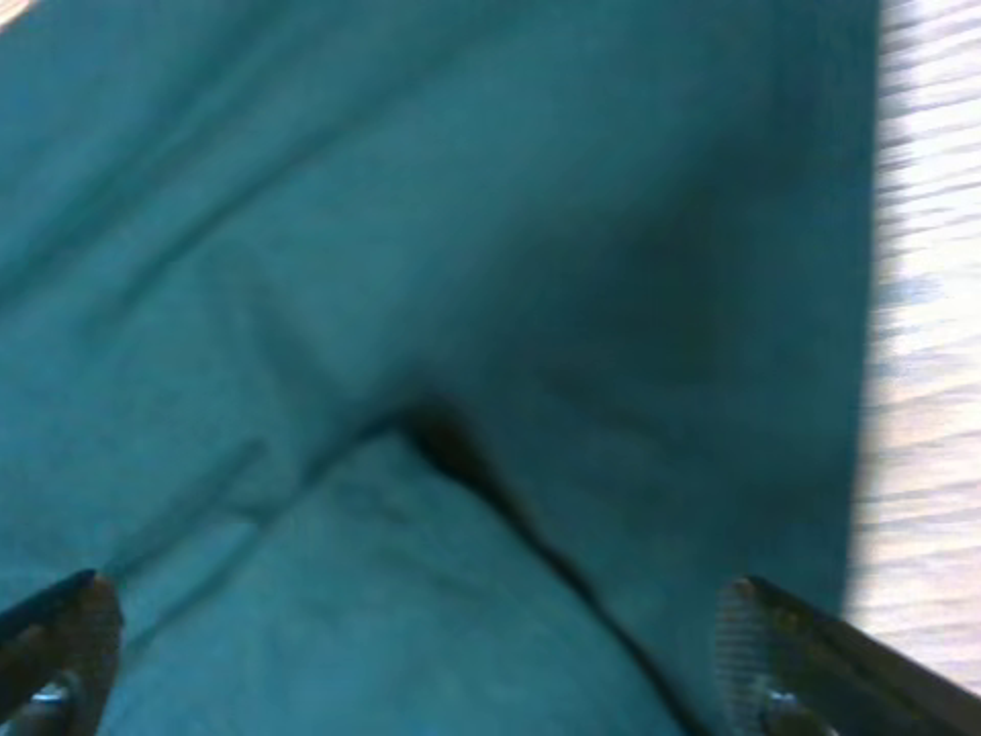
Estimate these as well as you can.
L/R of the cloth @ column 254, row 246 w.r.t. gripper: Left
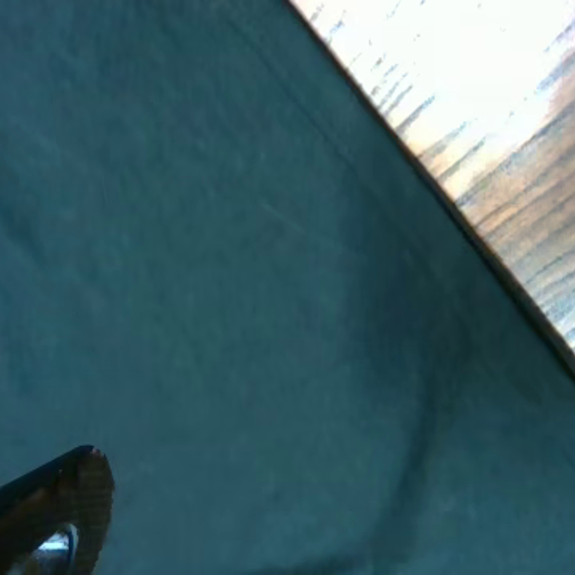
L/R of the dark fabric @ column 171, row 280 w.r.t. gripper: Left
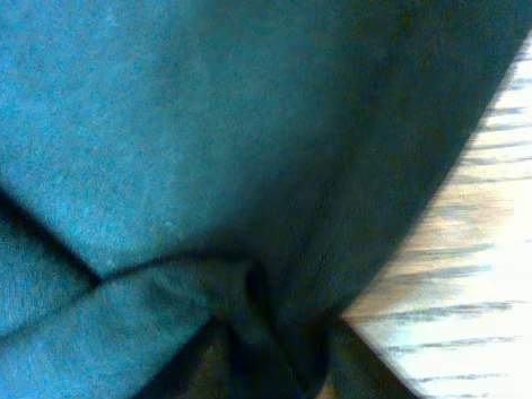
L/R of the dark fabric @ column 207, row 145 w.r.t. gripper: Left
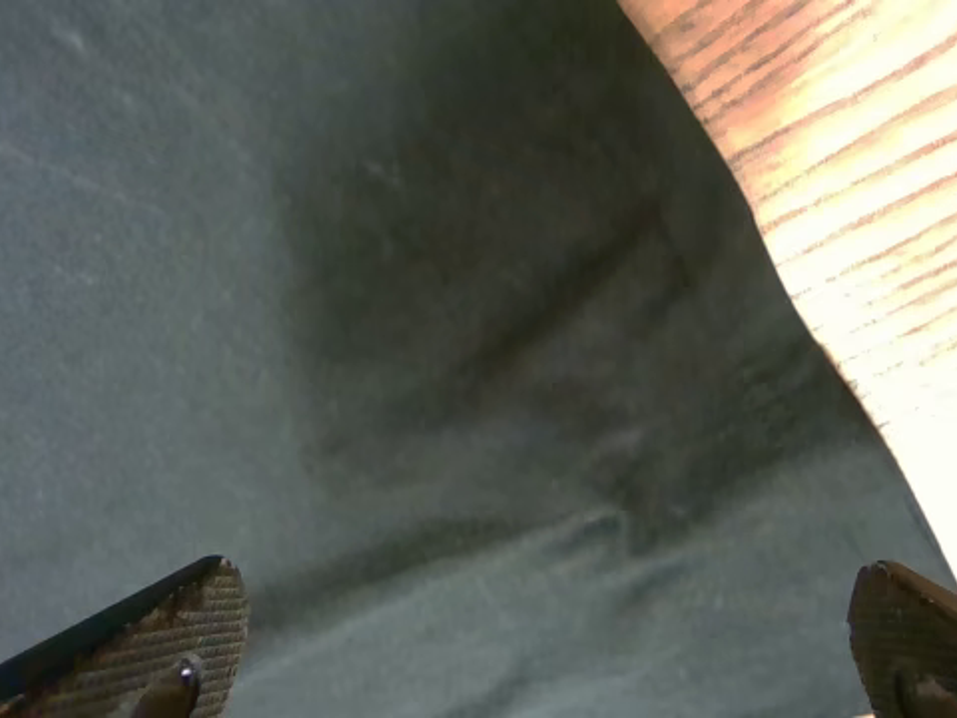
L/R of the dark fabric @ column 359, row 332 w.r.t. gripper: Left
